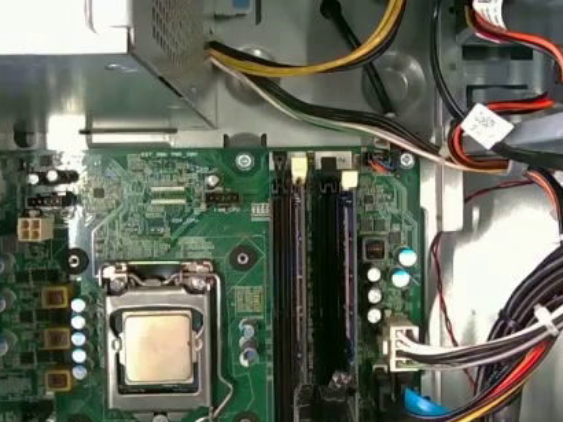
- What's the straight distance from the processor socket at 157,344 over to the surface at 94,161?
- 3.4in
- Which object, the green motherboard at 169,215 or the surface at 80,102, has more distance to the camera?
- The green motherboard at 169,215
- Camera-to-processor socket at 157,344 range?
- 9.5in
